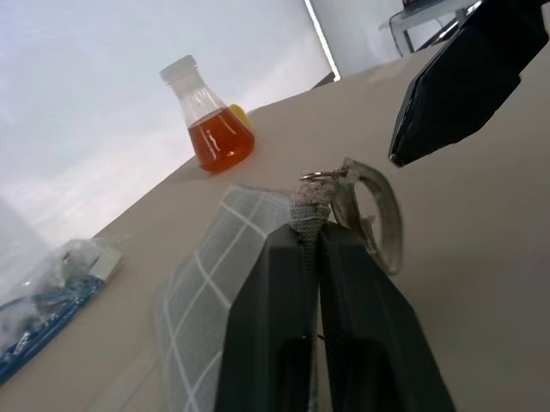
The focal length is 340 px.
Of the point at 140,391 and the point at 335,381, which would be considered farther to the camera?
the point at 140,391

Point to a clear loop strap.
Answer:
(378, 215)

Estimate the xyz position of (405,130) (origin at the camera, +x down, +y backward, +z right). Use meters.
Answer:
(-0.028, -0.121, 0.047)

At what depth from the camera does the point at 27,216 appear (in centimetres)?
69.9

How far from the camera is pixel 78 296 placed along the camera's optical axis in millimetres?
387

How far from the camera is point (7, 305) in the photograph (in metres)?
0.413

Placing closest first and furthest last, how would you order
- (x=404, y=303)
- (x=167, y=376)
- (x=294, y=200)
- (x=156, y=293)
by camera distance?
(x=404, y=303) → (x=294, y=200) → (x=167, y=376) → (x=156, y=293)

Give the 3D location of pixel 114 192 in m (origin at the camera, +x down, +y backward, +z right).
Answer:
(-0.038, -0.819, -0.394)

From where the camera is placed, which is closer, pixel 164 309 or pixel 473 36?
pixel 473 36

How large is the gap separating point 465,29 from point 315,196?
0.286 ft

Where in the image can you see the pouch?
(202, 275)

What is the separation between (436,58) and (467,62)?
1.1 centimetres

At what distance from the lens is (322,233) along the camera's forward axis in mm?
85

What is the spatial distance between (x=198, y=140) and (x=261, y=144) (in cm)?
10.8

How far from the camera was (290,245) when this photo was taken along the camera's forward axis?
77mm

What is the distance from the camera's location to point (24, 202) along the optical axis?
0.697 m

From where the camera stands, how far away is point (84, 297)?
0.390 meters

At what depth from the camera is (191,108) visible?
54.2 cm

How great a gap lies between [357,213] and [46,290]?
439 millimetres
